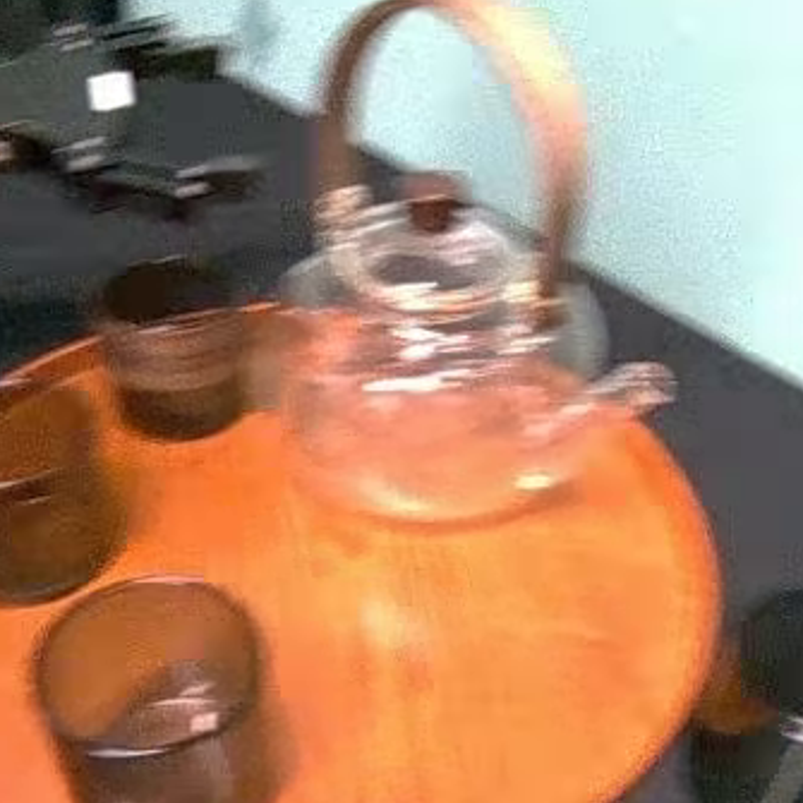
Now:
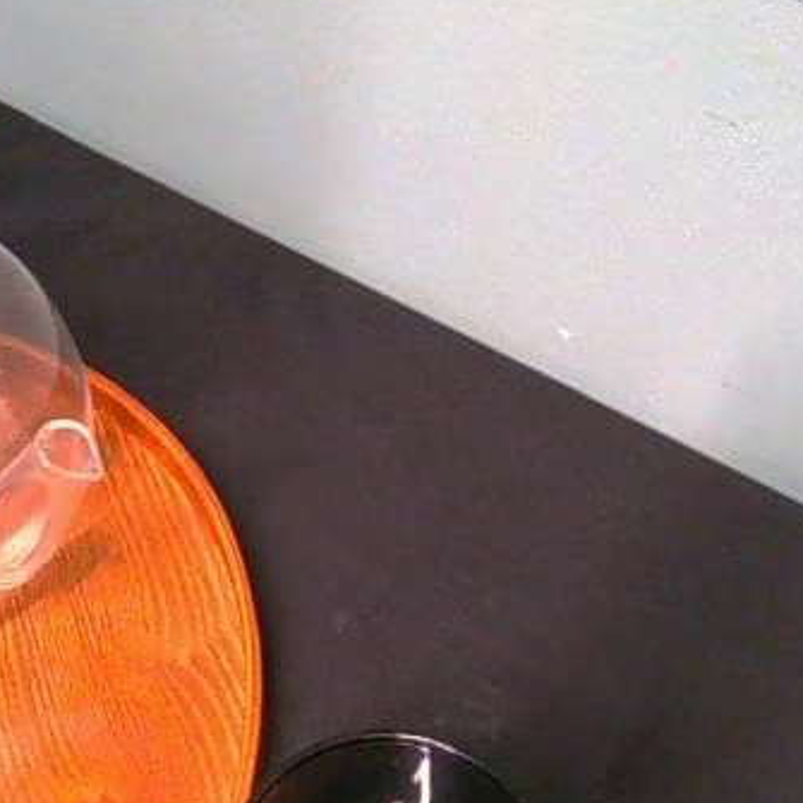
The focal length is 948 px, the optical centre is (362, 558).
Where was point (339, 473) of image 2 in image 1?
[751, 477]
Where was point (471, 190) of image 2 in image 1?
out of view
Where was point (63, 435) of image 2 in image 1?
[640, 371]
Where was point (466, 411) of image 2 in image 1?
out of view
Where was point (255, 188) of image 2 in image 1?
[685, 279]
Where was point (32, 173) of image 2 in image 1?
hidden
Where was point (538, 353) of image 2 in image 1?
out of view
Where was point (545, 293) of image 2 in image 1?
out of view
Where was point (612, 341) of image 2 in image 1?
out of view
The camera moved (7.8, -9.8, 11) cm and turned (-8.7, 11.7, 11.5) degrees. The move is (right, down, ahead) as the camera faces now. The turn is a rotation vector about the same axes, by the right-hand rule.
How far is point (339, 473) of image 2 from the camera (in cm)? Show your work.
Same point in image 1: (751, 477)
Lens distortion: small
With the camera's turn undone = (751, 477) rotated by (8.7, -11.7, -11.5) degrees = (512, 283)
Shift in y = 283 - 473 = -190 px
Pixels from centre = 283 - 558 = -275 px
Depth = (focal length * move down - pixels from centre * move ahead) / shift = (948 * (-9.8) - (-275) * 11) / (-190) = (-9290.4 - (-3025)) / (-190) = -6265.4 / (-190) = 33.0 cm
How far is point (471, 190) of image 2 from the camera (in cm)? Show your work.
Same point in image 1: out of view, so can't triangulate
Depth: about 33.5 cm
